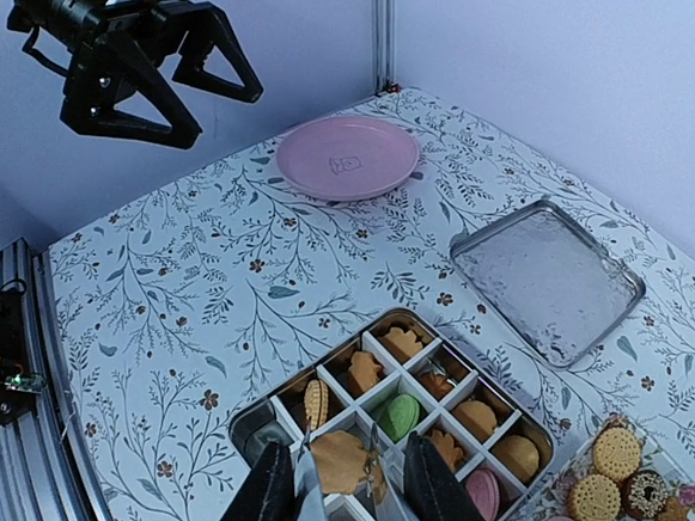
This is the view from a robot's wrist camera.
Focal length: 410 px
**Next, the distance between the surface at (242, 116) and the surface at (436, 283). Give it in millimetres.**
443 mm

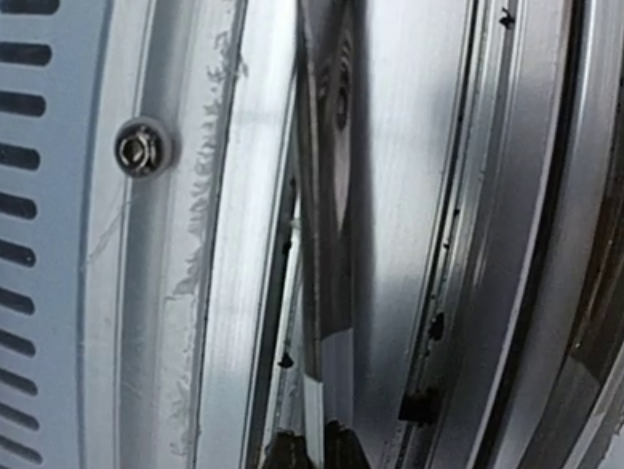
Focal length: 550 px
**Next, the distance between the surface at (512, 468) and the surface at (44, 400). Give it in millimetres.**
107 mm

